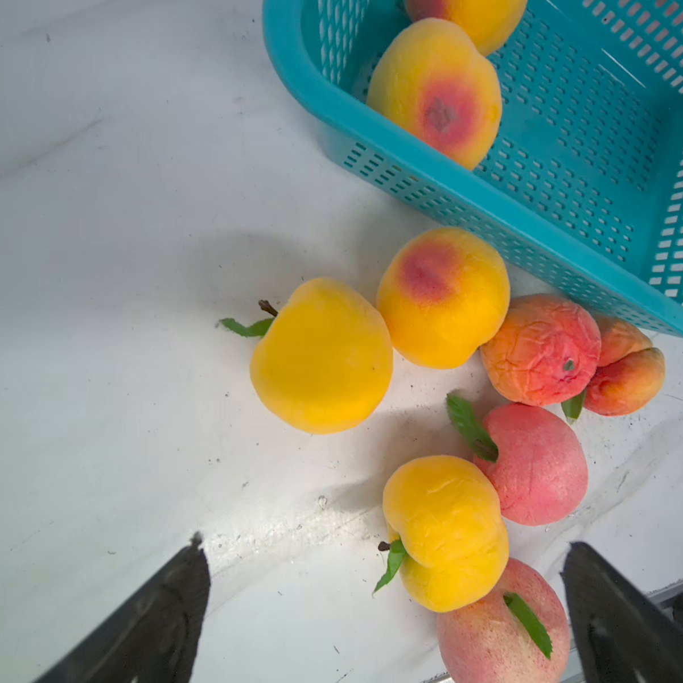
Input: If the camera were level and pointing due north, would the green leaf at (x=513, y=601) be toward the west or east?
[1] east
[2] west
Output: 1
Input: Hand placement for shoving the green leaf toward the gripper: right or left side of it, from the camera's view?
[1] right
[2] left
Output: 1
